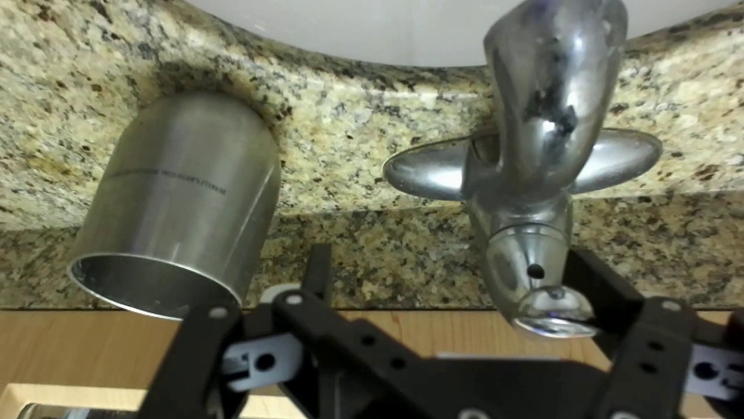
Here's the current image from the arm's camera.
I'm curious how long the metal cup is. -> 12.5 cm
Please compare the backsplash and the tap and say which is nearer to the camera. -> the tap
